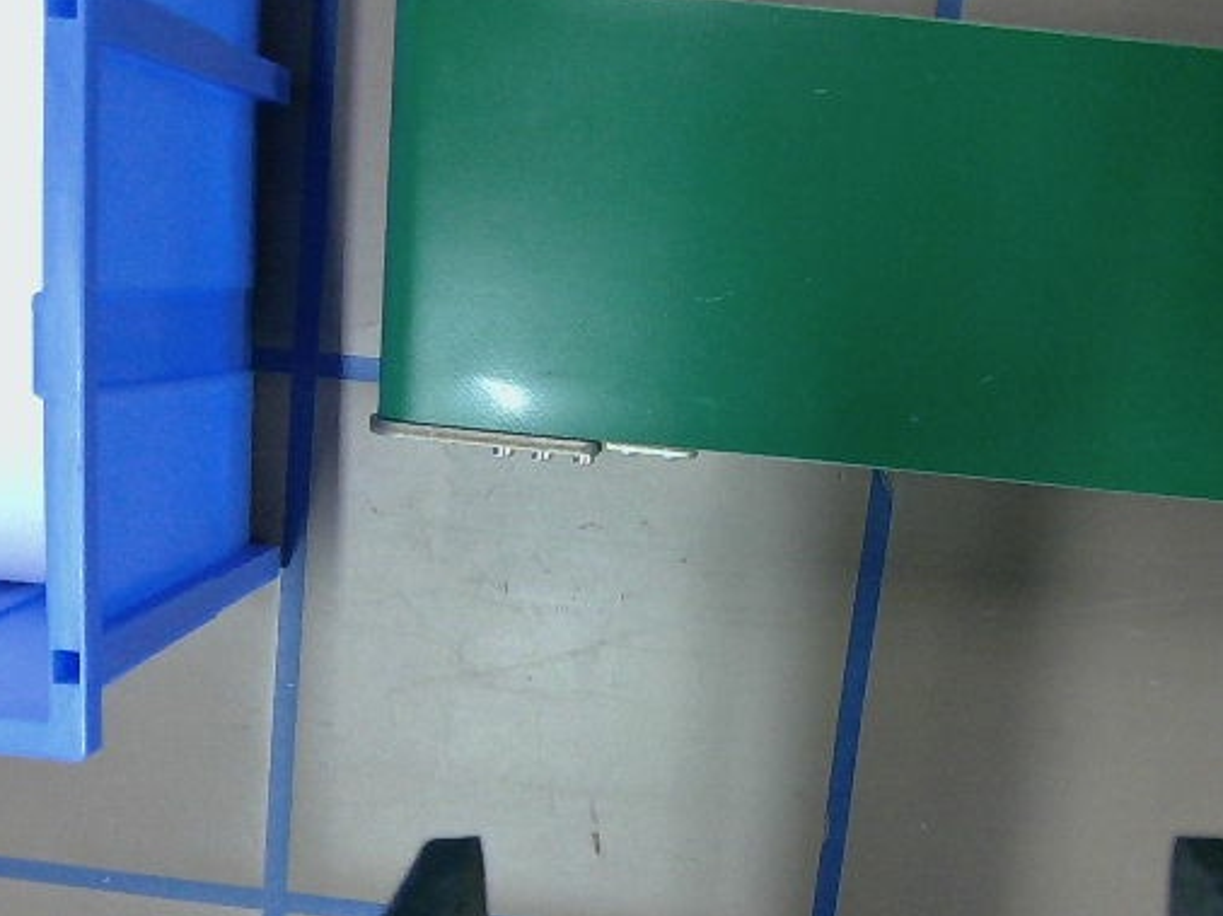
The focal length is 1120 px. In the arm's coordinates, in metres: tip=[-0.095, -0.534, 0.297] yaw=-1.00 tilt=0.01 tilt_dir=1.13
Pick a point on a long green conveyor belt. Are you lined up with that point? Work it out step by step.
Long green conveyor belt: pixel (692, 223)
Where the gripper would land: (790, 517)
Gap right in the image ≈ -0.032 m
Gap up in the image ≈ 0.113 m
Image right, in the arm's axes = (cos(yaw), sin(yaw)) = (cos(-1.00), sin(-1.00)) = (0.540, -0.841)
Image up, in the arm's axes = (-sin(yaw), cos(yaw)) = (0.841, 0.540)
Move = gap right × image right + gap up × image up = -0.032 × (0.540, -0.841) + 0.113 × (0.841, 0.540) = (0.078, 0.088) m
Goal = tip + move = (-0.095, -0.534) + (0.078, 0.088) = (-0.017, -0.446) m
Length of the move = √(0.078² + 0.088²) = 0.118 m
Lined up (within 0.02 m)? 0.118 ≥ 0.02, so no
